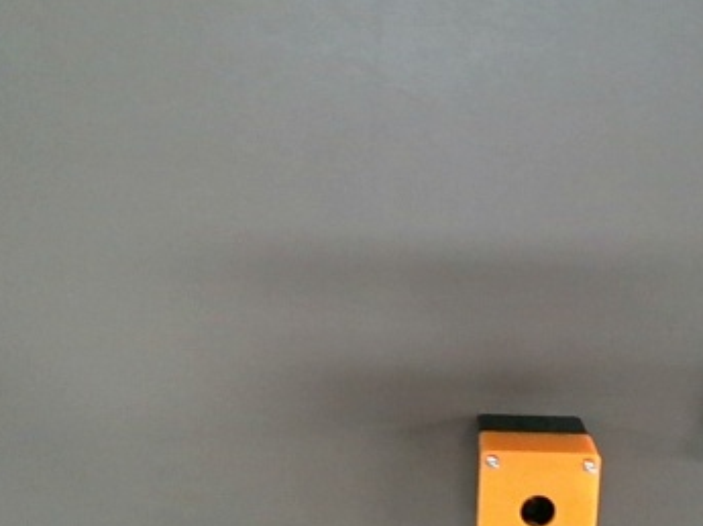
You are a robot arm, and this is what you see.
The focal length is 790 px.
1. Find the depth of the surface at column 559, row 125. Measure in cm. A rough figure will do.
49 centimetres
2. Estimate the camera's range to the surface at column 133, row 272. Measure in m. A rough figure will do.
0.54 metres
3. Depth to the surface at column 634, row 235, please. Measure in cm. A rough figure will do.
49 centimetres
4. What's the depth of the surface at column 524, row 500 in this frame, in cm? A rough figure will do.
47 centimetres
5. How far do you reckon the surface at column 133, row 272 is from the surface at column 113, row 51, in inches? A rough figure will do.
6 inches
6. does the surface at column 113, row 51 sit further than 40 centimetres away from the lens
yes
